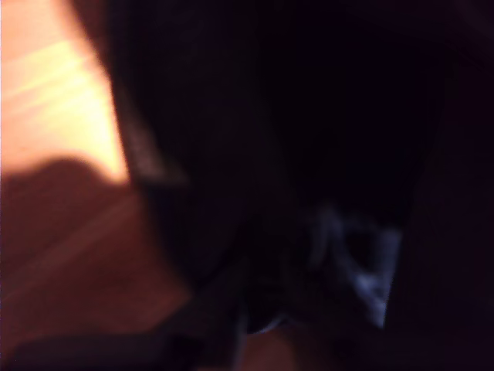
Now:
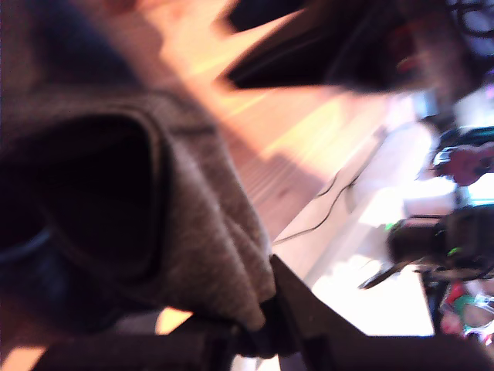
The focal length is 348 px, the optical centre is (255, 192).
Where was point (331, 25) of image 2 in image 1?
moved
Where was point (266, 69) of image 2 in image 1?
moved
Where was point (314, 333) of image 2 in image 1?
on the gripper
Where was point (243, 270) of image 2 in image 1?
moved
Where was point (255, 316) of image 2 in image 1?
on the gripper
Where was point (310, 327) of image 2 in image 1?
on the gripper
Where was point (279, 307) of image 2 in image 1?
on the gripper
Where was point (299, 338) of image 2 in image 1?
on the gripper
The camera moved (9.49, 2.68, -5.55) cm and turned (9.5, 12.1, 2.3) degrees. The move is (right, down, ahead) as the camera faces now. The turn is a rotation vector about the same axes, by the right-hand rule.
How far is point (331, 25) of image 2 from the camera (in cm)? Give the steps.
In image 1: it moved, so can't triangulate
Depth ≈ 13.5 cm
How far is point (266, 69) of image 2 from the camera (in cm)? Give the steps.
In image 1: it moved, so can't triangulate
Depth ≈ 16.1 cm
